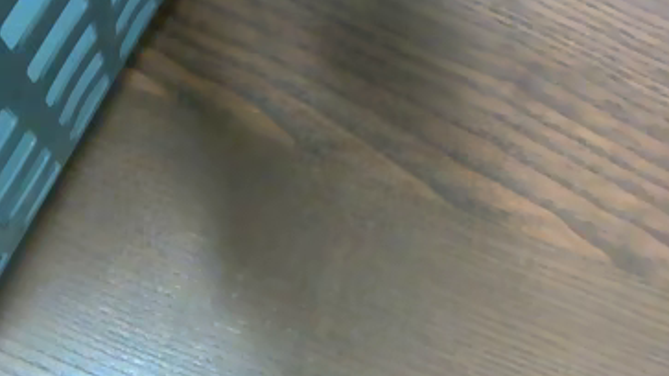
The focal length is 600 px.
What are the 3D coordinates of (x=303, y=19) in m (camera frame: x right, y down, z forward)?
(-0.016, -0.081, 0.290)

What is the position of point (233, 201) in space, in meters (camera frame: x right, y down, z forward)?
(-0.046, 0.006, 0.266)

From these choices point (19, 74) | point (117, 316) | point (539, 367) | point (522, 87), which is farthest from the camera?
point (522, 87)

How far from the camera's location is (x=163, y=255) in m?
0.256

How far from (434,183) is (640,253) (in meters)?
0.106

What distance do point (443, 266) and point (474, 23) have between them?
0.123 metres

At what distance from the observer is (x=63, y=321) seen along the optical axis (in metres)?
0.243

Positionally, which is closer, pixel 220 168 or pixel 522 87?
pixel 220 168

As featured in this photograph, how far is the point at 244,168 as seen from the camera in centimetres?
27.0

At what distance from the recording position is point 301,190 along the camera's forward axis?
0.273 meters

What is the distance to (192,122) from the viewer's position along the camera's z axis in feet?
0.887

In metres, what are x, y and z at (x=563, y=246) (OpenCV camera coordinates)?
(0.107, 0.028, 0.289)

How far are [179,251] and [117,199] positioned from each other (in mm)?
36

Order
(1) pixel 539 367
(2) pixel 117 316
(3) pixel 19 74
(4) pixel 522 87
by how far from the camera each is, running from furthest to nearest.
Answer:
(4) pixel 522 87 > (1) pixel 539 367 > (2) pixel 117 316 > (3) pixel 19 74

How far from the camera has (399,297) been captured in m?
0.271

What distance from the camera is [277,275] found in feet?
0.863

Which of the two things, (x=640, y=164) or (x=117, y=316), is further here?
(x=640, y=164)

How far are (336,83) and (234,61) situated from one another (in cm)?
4.9

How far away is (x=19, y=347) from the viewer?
0.782 ft

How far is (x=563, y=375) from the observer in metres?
0.276

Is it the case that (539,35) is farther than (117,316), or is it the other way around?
(539,35)

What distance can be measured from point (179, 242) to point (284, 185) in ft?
0.175

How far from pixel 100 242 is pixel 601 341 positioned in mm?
232
